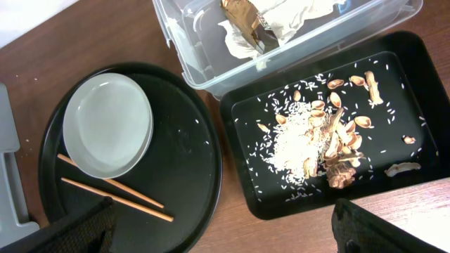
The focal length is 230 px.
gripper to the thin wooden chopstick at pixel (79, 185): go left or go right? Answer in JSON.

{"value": "left"}

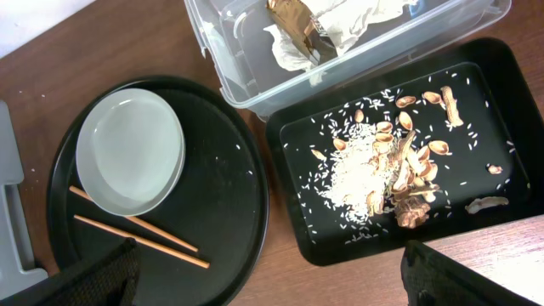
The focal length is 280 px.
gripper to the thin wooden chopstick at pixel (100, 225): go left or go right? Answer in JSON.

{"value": "left"}

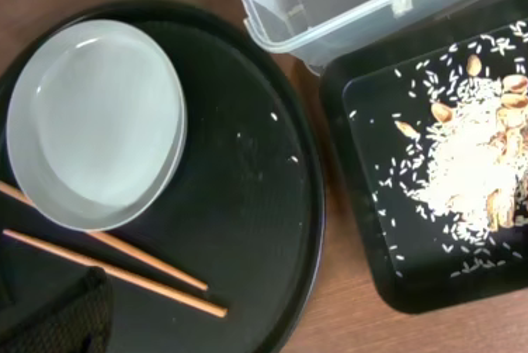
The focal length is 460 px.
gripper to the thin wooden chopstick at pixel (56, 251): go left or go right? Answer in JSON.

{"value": "left"}

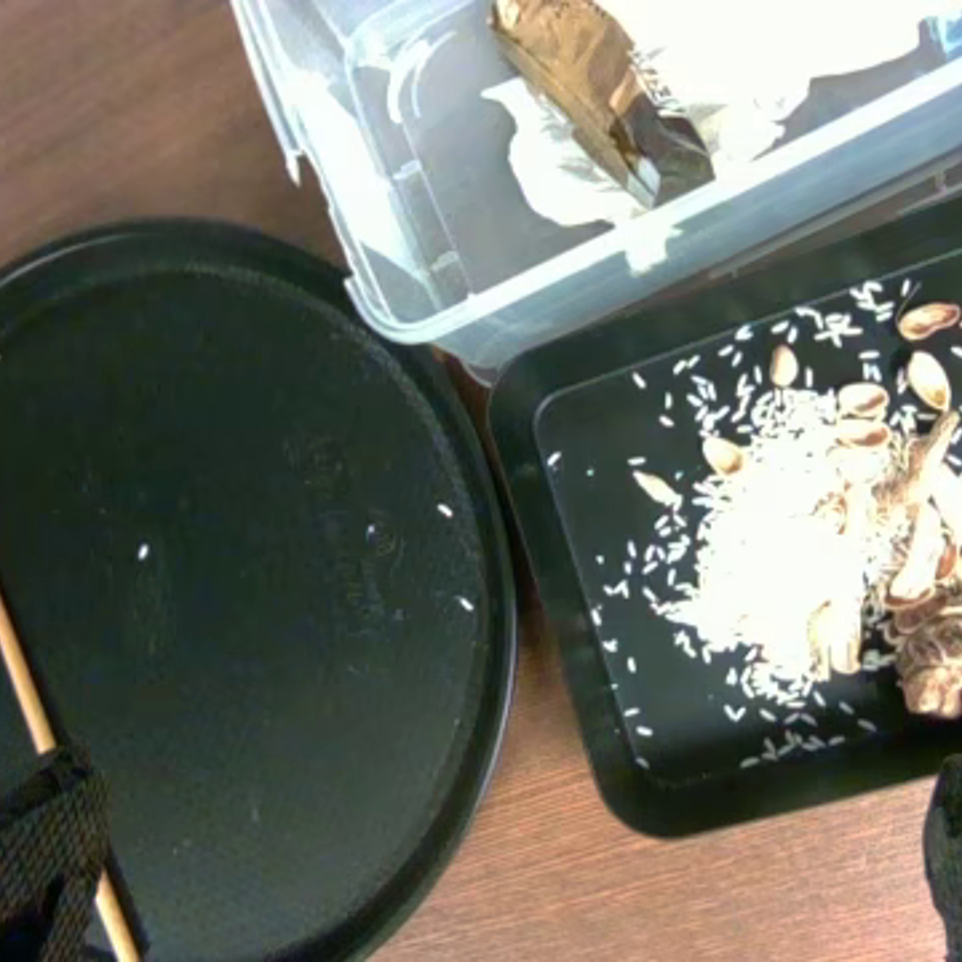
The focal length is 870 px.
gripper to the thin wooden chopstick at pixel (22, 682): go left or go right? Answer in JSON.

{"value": "left"}

